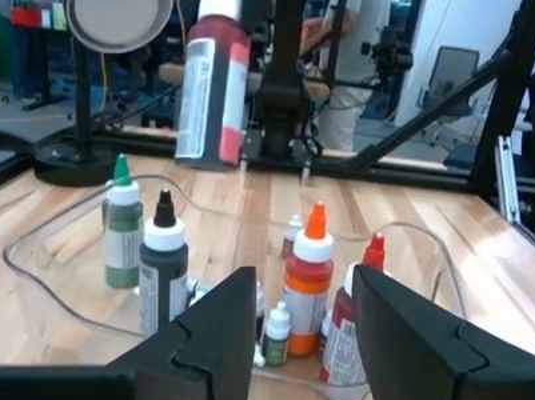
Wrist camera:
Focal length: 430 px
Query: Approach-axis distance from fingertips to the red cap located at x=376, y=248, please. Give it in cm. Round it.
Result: 15 cm
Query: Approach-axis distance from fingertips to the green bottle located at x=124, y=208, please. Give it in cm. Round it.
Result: 24 cm
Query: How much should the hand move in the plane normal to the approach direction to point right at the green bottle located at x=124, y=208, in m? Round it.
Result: 0.13 m left and 0.07 m down
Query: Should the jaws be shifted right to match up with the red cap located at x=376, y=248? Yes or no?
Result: Yes
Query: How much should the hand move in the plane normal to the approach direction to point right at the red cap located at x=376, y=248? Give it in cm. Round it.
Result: 6 cm right and 6 cm down
